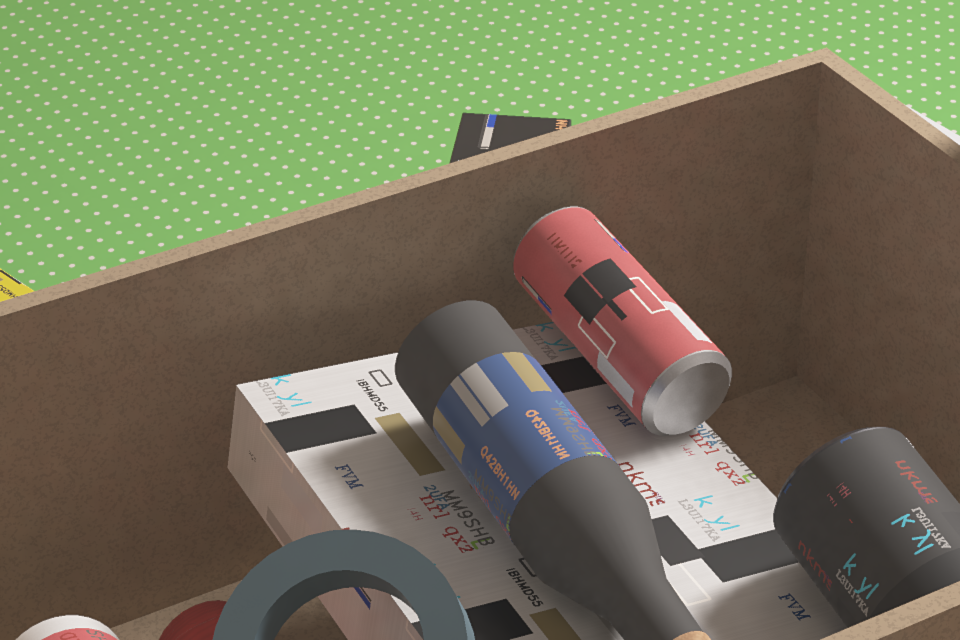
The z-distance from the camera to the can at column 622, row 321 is 1.3 m.
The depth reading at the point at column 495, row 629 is 1.1 m.
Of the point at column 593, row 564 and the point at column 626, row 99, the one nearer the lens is the point at column 593, row 564.
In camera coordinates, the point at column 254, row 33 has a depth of 3.8 m.
